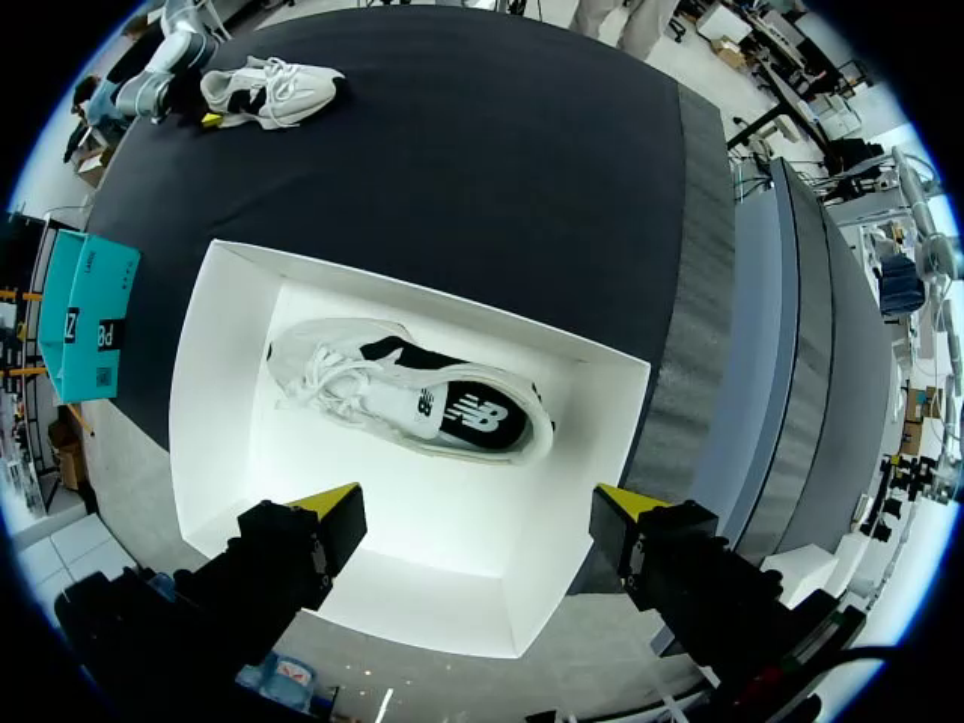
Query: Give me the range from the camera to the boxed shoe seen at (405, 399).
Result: 25.8 centimetres
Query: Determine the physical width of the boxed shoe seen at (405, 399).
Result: 8.6 centimetres
